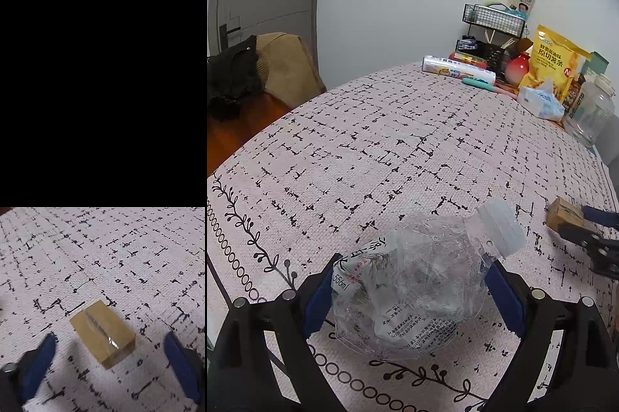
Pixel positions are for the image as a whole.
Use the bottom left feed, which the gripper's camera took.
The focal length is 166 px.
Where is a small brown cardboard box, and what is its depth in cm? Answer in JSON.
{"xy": [102, 333], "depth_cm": 11.8}
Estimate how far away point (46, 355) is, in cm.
9.6
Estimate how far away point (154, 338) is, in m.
0.140
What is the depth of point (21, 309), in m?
0.167
